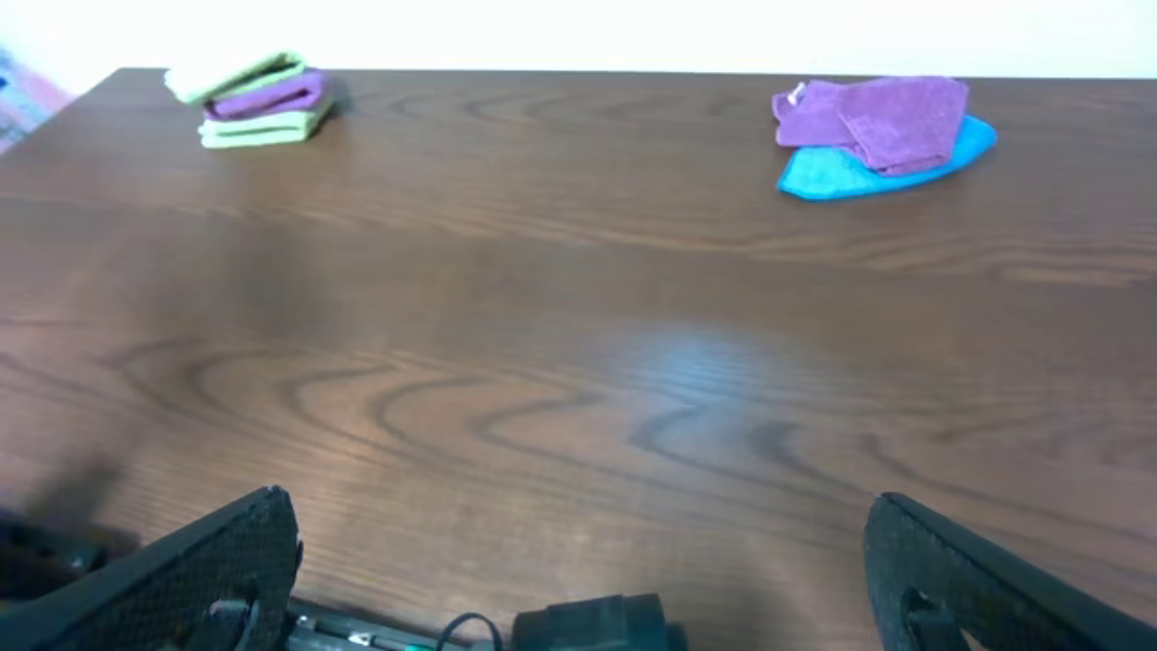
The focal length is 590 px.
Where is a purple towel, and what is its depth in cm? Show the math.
Position in the image: (295, 93)
Endpoints: (213, 119), (325, 83)
Apparent span = √((325 - 213)² + (119 - 83)²) = 118 px
True span ≈ 15.9 cm
Distance from the camera = focal length × true span / apparent span = 590 × 15.9 / 118 = 79.5 cm
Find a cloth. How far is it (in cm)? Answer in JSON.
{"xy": [890, 118], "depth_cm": 62.5}
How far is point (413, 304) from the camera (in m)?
0.592
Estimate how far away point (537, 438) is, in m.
0.482
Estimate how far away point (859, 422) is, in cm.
45.8
